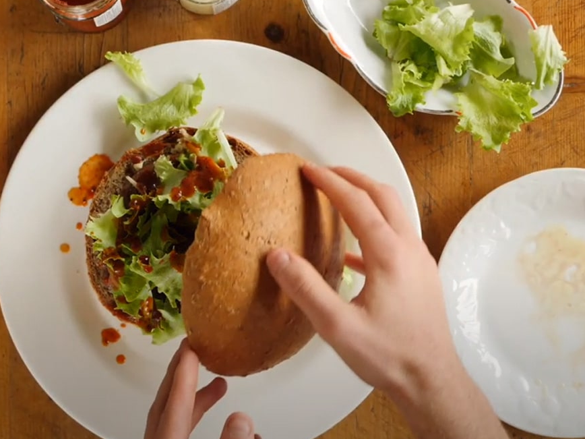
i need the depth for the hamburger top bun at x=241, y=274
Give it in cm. 44.2 cm.
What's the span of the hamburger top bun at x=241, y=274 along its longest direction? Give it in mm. 110 mm.
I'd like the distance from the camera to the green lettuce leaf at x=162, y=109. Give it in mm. 556 mm.
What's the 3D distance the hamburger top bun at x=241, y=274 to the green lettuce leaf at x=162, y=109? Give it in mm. 153 mm.
